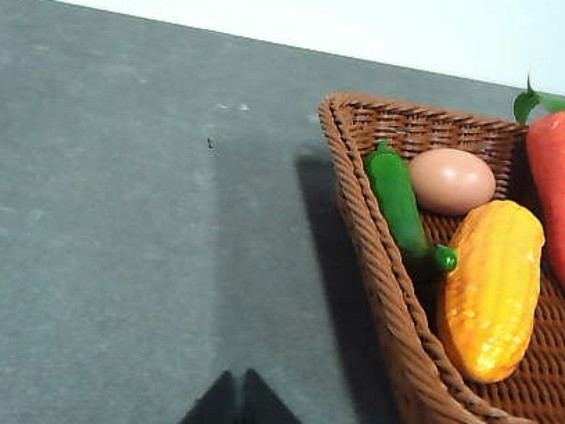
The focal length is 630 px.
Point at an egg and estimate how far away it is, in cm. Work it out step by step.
Location: (453, 180)
Opposite edges: (452, 148), (452, 214)
Span in the image = 214 - 148 = 66 px
Real span ~ 4.4 cm
Depth = focal length * real span / span in the image = 630 * 4.4 / 66 = 42.0 cm
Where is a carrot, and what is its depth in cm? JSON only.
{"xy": [560, 139], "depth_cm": 41.6}
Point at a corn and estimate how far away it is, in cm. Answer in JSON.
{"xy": [489, 294], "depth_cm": 28.5}
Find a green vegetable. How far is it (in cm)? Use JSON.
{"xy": [388, 190], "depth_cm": 38.6}
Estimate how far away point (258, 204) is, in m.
0.425
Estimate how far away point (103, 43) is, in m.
0.624
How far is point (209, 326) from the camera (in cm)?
31.8
